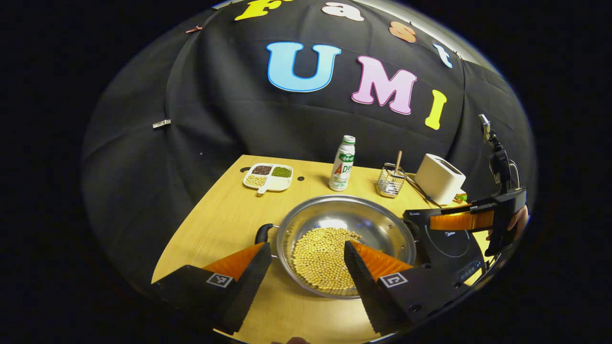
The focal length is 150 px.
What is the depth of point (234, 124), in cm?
62.1
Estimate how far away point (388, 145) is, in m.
0.741
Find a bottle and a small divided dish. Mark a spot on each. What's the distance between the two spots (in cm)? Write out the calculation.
Bottle: at (345, 154), depth ≈ 45.2 cm
Small divided dish: at (277, 183), depth ≈ 49.6 cm
Gap across the image ≈ 23.7 cm
Depth gap = 49.6 − 45.2 = 4.4 cm
Total distance = √(gap across the image² + depth gap²) = √(23.7² + 4.4²) = 24.1 cm
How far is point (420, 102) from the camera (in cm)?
58.1
